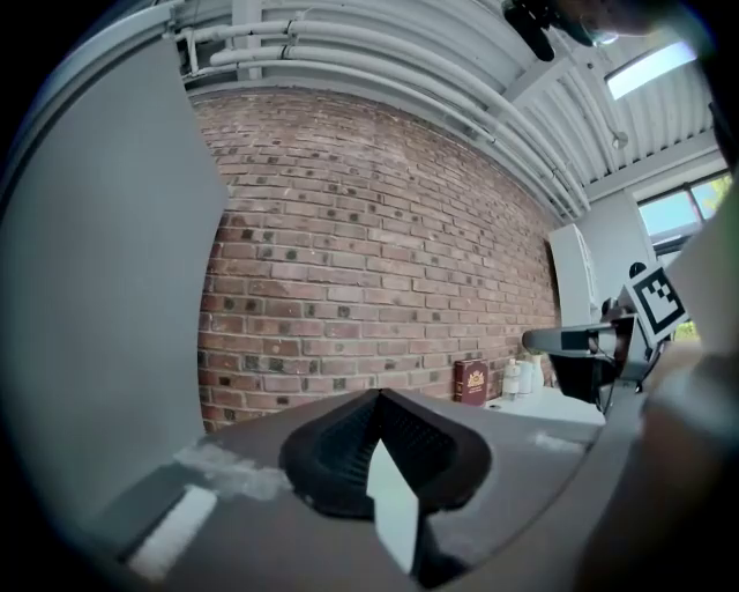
the spot at (223, 250) vs the spot at (493, 219) nearer ... the spot at (223, 250)
book in frame ... true
the spot at (480, 175) camera distance ... 936 mm
